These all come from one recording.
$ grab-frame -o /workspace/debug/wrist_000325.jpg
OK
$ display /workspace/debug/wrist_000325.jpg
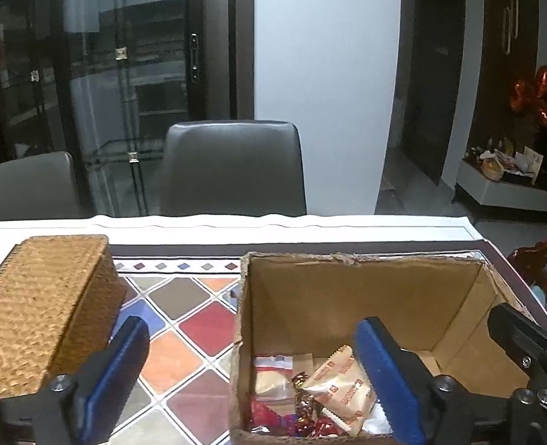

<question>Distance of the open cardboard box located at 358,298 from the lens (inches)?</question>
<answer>About 10.7 inches from the camera.</answer>
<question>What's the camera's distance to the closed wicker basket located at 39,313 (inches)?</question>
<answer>9.6 inches from the camera.</answer>
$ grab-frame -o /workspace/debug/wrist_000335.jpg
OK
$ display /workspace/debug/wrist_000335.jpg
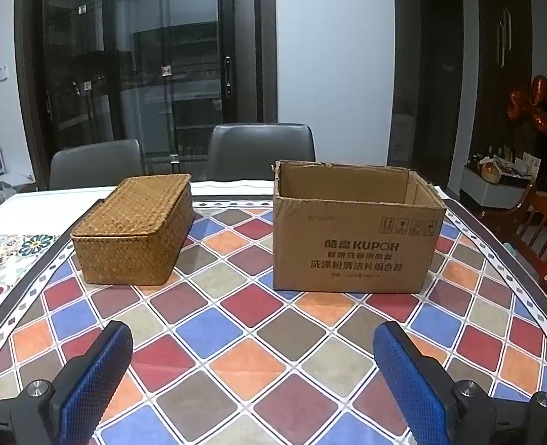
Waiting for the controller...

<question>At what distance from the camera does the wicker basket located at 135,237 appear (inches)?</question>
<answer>The camera is 16.5 inches from the wicker basket located at 135,237.</answer>
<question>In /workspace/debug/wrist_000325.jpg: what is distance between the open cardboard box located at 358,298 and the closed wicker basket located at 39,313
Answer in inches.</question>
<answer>That's roughly 12.6 inches.</answer>
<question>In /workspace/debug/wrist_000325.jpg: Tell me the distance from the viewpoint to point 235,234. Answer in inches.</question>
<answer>Roughly 21.4 inches.</answer>
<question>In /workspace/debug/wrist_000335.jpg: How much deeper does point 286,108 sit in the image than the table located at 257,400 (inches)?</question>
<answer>By about 46.9 inches.</answer>
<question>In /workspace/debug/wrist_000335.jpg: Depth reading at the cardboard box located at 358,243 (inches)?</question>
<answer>Roughly 15.9 inches from the viewpoint.</answer>
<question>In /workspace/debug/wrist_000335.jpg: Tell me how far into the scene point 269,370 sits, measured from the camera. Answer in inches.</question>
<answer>13.0 inches, roughly.</answer>
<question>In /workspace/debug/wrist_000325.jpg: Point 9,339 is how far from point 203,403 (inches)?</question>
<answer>About 8.5 inches, straight-line.</answer>
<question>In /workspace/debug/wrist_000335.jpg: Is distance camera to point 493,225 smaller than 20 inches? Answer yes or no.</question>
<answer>No.</answer>
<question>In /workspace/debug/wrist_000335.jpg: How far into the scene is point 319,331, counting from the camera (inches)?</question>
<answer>15.2 inches or so.</answer>
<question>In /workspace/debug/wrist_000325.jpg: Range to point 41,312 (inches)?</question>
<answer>It's roughly 9.7 inches from the lens.</answer>
